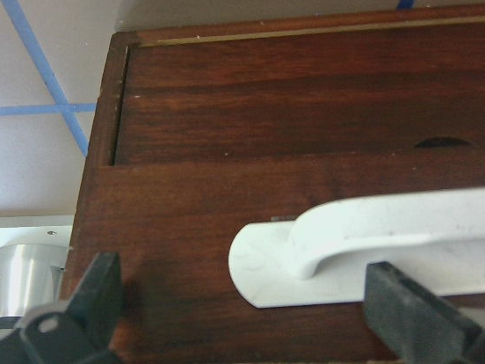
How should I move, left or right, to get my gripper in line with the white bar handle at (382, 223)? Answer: I'd say right.
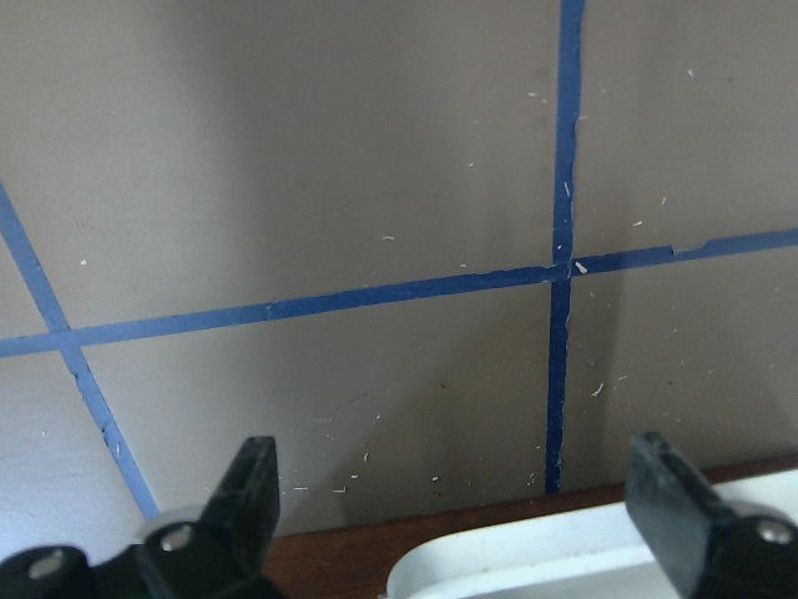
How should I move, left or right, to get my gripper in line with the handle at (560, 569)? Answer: I'd say right.
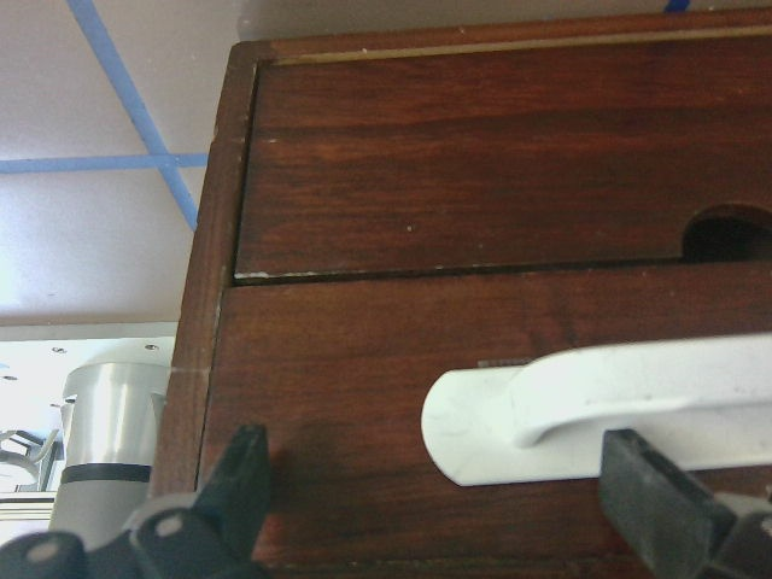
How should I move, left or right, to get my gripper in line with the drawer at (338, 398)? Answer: I'd say left.
